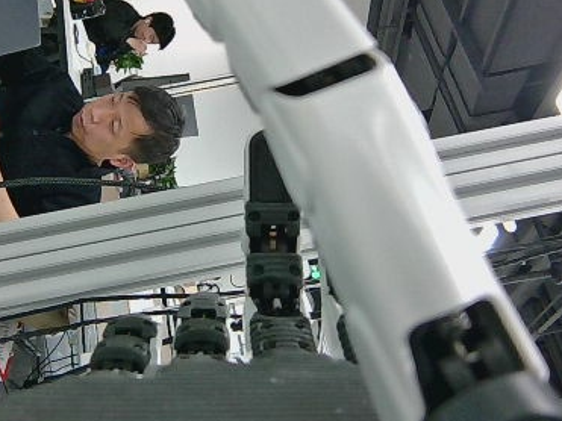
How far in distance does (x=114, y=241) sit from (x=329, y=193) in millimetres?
396

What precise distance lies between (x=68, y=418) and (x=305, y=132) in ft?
0.150

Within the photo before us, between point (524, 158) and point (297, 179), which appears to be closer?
point (297, 179)

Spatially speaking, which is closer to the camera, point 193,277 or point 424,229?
point 424,229

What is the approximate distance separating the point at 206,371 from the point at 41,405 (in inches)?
0.92

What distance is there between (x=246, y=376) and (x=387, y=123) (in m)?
0.041

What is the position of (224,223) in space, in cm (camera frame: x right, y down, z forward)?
(-3.8, 0.9, 47.5)

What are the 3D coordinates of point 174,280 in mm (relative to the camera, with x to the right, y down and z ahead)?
(-70, 47, 463)

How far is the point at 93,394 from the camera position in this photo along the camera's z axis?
3.61 inches

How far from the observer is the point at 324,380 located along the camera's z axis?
0.099 meters

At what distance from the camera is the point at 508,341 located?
7.4cm

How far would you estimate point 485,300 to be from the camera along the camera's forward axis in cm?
7.6

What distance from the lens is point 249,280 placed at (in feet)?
0.642

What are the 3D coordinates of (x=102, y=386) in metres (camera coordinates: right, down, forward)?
(-0.024, 0.024, 0.094)

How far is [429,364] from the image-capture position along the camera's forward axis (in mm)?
75

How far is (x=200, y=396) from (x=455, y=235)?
3.9cm

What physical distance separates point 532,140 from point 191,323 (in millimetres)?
362

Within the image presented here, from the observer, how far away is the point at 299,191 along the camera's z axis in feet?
0.282

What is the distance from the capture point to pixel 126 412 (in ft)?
0.288

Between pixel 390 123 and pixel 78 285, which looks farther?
pixel 78 285

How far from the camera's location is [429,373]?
7.4 cm
